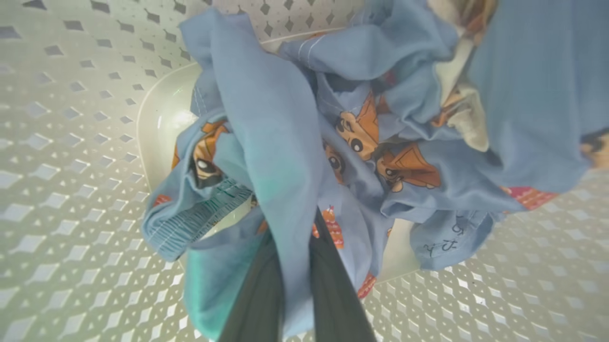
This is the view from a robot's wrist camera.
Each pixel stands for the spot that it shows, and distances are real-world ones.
How far would I have to move to get from the spot at pixel [123, 190] to the spot at pixel [142, 160] in a straight line? Round it. Tell me briefly.
roughly 2 centimeters
What distance separates the spot at pixel [140, 118] from the camera? Round it. Answer in a sentence.
That's 14 centimeters.
Estimate the distance from the camera to the spot at pixel [142, 160]. Round it. Tell me briefly.
About 14 centimeters from the camera.
distance camera the spot at pixel [123, 190]
Round it. Answer in a sentence.
The depth is 14 centimeters.
